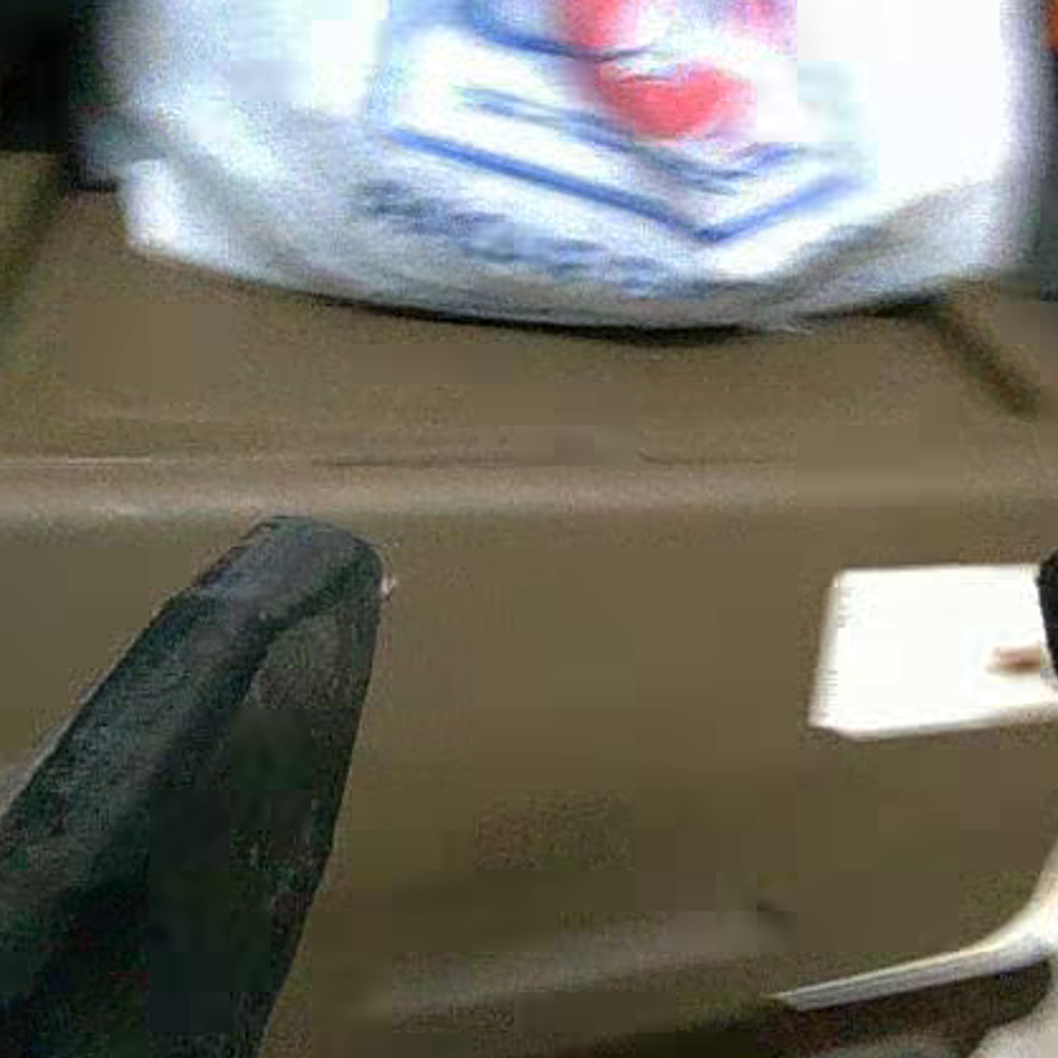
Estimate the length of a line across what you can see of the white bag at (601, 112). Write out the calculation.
Actual span ≈ 30.1 cm
Opposite edges: (125, 112), (1033, 112)
Span in pixels = 1033 - 125 = 908 px
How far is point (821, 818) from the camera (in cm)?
30.2
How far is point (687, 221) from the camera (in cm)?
30.0
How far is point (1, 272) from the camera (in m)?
0.31
